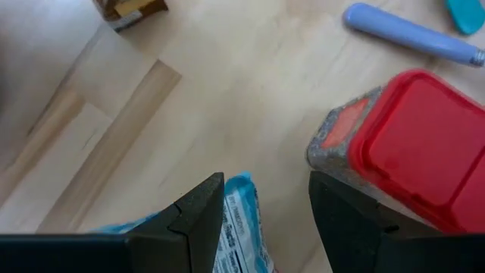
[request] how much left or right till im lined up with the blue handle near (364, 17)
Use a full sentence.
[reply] The side offset from the fingertips to the blue handle works out to 7.2 cm to the right.
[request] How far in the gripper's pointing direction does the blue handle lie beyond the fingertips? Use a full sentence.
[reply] The blue handle lies ahead of the gripper tips, along the gripper axis, by 8.8 cm.
